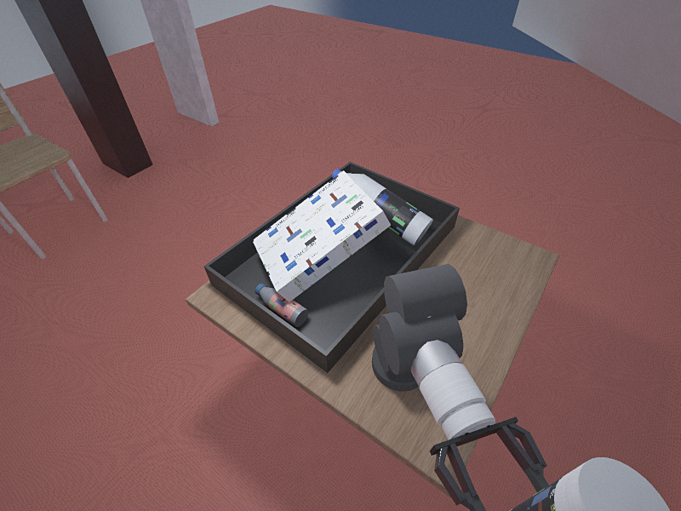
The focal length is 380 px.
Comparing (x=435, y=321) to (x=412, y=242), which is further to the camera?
(x=412, y=242)

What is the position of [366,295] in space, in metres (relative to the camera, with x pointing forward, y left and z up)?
(0.959, -0.066, -0.101)

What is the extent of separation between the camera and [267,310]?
842 millimetres

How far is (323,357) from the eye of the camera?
2.551ft

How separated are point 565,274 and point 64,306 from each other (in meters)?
2.574

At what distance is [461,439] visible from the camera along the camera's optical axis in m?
0.474

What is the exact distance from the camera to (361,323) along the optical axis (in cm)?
84.5

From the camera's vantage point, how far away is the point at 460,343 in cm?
55.9

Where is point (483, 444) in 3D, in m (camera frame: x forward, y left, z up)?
(1.408, -0.538, -0.708)

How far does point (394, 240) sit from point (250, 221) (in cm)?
141.3

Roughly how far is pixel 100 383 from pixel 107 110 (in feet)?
5.545

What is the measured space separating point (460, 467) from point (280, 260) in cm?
58.6

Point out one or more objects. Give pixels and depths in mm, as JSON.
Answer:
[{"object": "bottle", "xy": [283, 305], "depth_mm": 884}, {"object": "box", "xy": [318, 235], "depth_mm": 886}]

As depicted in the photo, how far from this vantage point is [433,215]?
3.776 ft

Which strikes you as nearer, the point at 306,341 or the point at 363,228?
the point at 306,341

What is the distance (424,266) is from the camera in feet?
3.371

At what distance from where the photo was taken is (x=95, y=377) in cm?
161.0

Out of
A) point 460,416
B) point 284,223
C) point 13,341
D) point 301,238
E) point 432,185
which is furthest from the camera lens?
point 432,185
